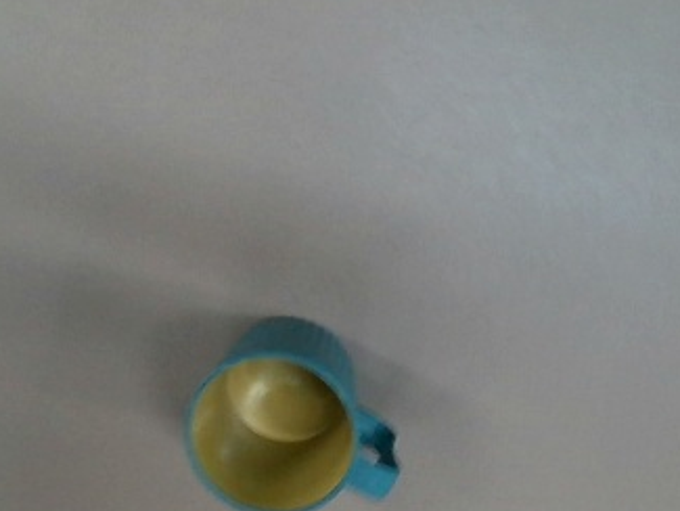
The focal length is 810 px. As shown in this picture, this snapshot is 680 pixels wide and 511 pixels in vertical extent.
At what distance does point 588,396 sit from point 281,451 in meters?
0.17

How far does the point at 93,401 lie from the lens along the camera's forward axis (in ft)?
1.54

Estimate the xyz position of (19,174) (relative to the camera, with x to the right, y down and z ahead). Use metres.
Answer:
(-0.181, -0.045, 0.455)

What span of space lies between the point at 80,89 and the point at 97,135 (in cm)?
2.6

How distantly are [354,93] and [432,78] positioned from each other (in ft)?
0.13

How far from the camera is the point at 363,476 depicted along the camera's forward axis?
1.306 feet

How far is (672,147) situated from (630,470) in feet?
0.58

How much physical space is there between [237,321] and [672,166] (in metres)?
0.25

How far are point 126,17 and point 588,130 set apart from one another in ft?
0.82

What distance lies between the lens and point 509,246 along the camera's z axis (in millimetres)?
446

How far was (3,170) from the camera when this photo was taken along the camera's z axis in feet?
1.49

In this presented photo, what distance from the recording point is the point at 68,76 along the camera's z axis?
0.45 m

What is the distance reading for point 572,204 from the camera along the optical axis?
44.2 centimetres

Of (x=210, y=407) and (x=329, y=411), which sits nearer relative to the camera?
(x=210, y=407)

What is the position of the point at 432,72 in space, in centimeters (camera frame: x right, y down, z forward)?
(4.7, -9.4, 43.8)

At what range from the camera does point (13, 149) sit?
454 millimetres

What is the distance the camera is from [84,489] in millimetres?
476

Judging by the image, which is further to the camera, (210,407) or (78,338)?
(78,338)

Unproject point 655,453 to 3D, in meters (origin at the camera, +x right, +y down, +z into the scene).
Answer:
(0.178, 0.112, 0.455)

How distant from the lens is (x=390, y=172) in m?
0.45
